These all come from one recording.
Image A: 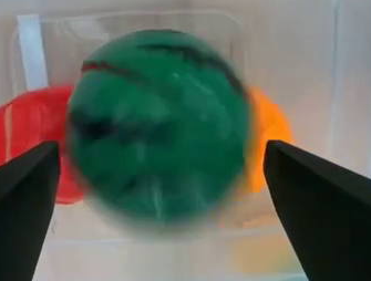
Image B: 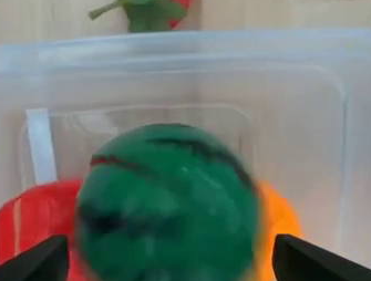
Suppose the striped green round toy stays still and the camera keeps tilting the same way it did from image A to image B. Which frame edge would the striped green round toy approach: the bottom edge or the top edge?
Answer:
the bottom edge
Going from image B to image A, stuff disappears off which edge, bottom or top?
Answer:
top
